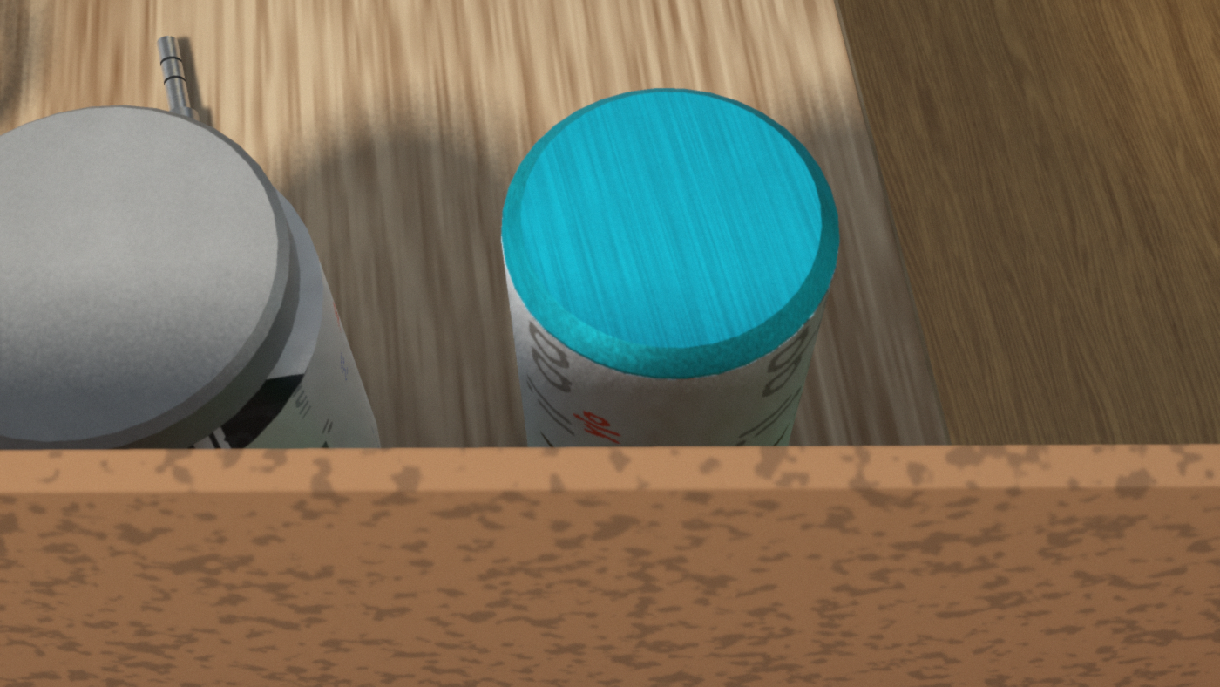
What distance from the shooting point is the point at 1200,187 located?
1.265 meters

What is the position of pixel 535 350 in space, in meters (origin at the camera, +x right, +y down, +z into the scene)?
(-0.015, 0.001, 0.291)

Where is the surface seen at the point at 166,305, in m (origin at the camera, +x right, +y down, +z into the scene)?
(-0.086, -0.007, 0.284)

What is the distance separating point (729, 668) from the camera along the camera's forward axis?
216mm

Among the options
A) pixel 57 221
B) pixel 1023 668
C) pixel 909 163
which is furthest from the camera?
pixel 909 163

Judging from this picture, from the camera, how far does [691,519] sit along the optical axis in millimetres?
160

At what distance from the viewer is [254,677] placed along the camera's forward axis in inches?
8.66

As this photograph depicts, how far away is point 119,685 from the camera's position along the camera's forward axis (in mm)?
224

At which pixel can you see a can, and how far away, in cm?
(667, 274), 27.7 cm

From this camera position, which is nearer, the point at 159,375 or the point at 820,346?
the point at 159,375

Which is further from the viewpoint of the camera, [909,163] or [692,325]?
[909,163]

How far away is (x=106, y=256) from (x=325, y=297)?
0.045m

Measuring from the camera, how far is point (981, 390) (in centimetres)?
117.8

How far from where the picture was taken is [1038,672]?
22.0cm

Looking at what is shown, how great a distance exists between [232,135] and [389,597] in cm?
28.4

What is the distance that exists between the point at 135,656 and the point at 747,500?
0.102 metres

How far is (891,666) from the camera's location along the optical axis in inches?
8.50

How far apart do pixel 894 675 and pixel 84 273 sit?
0.564 ft
